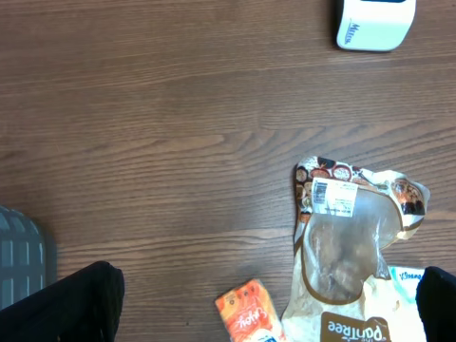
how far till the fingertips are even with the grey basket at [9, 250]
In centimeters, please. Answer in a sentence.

The axial distance from the jaws to the grey basket at [9, 250] is 13.3 centimeters.

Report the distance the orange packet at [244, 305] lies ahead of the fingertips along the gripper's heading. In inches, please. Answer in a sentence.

The forward offset of the orange packet at [244, 305] from the gripper's fingertips along the gripper's axis is 6.2 inches.

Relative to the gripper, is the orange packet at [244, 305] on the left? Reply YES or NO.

YES

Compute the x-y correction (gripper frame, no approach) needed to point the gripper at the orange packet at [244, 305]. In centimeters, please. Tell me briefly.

Go 2.3 centimeters left and 19.5 centimeters down.

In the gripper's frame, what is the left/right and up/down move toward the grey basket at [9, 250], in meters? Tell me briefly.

Go 0.220 meters left and 0.102 meters down.

